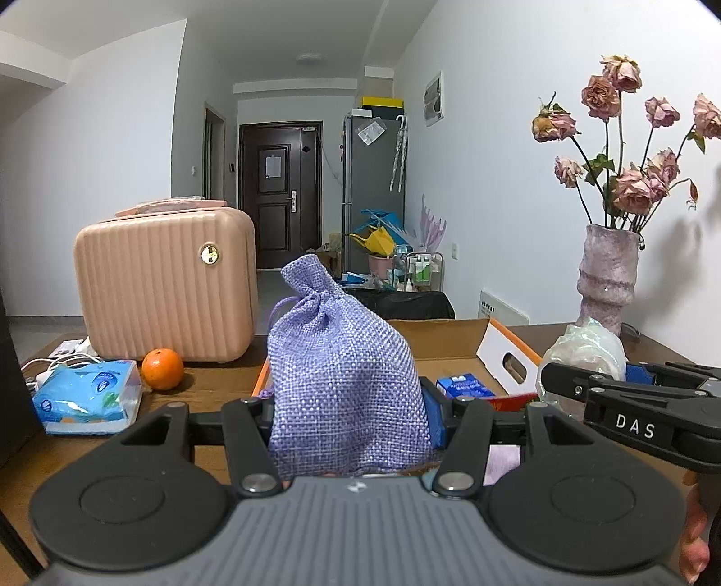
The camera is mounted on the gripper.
Along the camera's viewing axis, the purple woven drawstring pouch seen at (343, 383) is 11 centimetres out.
In the depth comparison of the spot at pixel (360, 179) and the spot at pixel (142, 163), the closer one is the spot at pixel (142, 163).
The distance between the camera and the spot at pixel (584, 123) comes out to 75 centimetres.
The distance from the camera to the spot at pixel (229, 81) is 338 centimetres.
The spot at pixel (262, 64) is at a depth of 312 centimetres.
